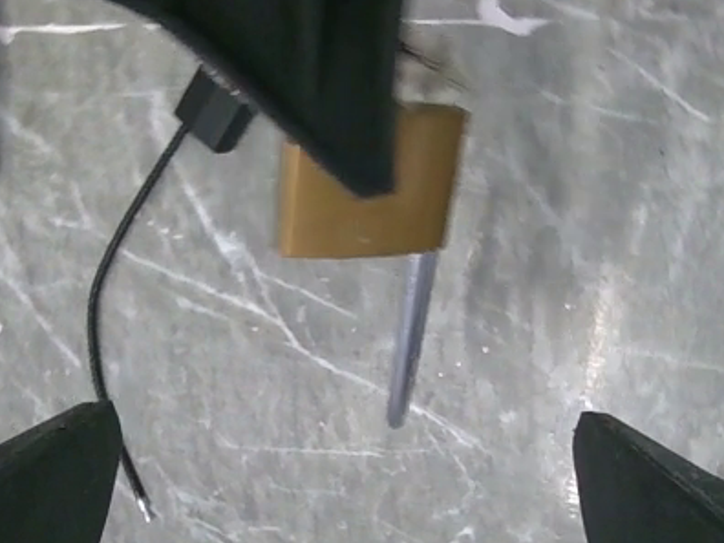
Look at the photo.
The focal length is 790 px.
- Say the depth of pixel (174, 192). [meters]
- ~0.437 meters
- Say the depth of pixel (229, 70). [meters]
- ~0.194 meters
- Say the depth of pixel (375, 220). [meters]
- ~0.240 meters
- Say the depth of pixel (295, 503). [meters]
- ~0.427 meters
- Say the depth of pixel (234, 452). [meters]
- ~0.439 meters
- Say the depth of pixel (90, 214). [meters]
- ~0.461 meters
